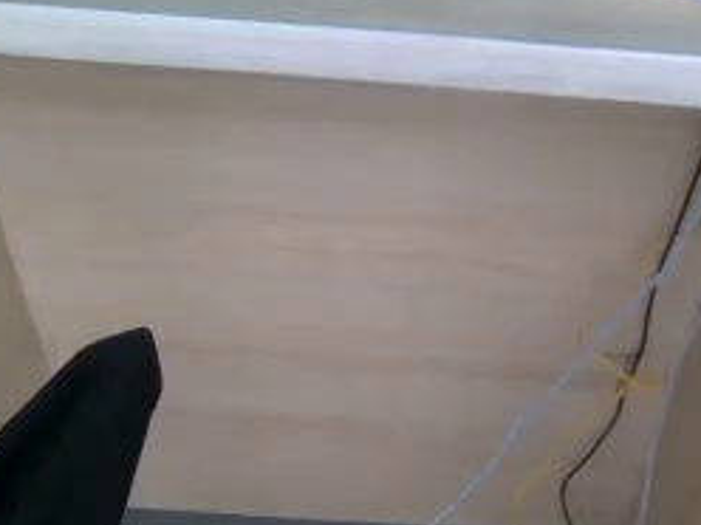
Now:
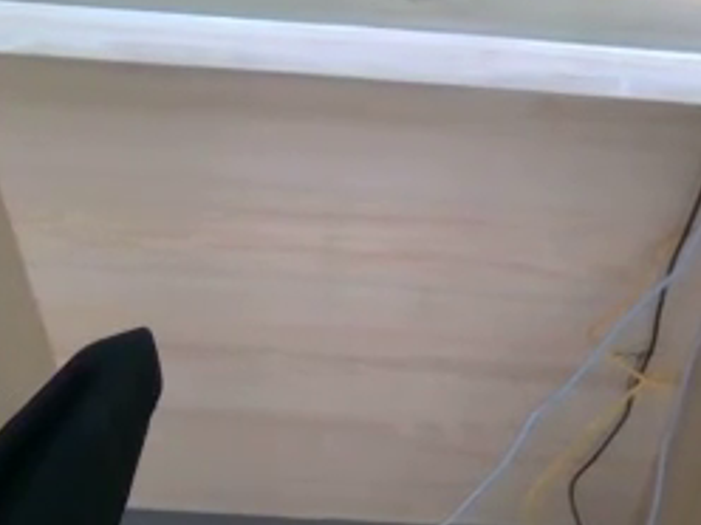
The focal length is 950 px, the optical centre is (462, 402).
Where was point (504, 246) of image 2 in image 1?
[492, 247]
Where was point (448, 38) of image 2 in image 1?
[398, 37]
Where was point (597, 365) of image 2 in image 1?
[586, 366]
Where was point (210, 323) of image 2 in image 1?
[200, 323]
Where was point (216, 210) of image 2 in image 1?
[204, 210]
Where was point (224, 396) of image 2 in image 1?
[215, 396]
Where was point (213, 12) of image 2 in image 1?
[164, 12]
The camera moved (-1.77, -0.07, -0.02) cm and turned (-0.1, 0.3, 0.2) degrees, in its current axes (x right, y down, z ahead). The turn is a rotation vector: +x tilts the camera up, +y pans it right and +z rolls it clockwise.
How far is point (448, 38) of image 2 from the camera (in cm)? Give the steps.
Same point in image 1: (398, 37)
Lens distortion: small
Corrected for the turn = (398, 37) rotated by (0.1, -0.3, -0.2) degrees = (392, 35)
Disparity in x = 392 - 448 = -56 px
Pixels from centre = 392 - 462 = -70 px
Depth = (focal length * move right - pixels from centre * move ahead) / disparity = (950 * (-1.77) - (-70) * (-0.02)) / (-56) = (-1681.5 - 1.4) / (-56) = -1682.9 / (-56) = 30.1 cm
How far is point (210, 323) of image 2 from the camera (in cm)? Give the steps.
Same point in image 1: (200, 323)
Lens distortion: small
Corrected for the turn = (200, 323) rotated by (0.1, -0.3, -0.2) degrees = (194, 322)
Disparity in x = 194 - 210 = -16 px
Pixels from centre = 194 - 462 = -268 px
Depth = (focal length * move right - pixels from centre * move ahead) / disparity = (950 * (-1.77) - (-268) * (-0.02)) / (-16) = (-1681.5 - 5.36) / (-16) = -1686.86 / (-16) = 105.4 cm
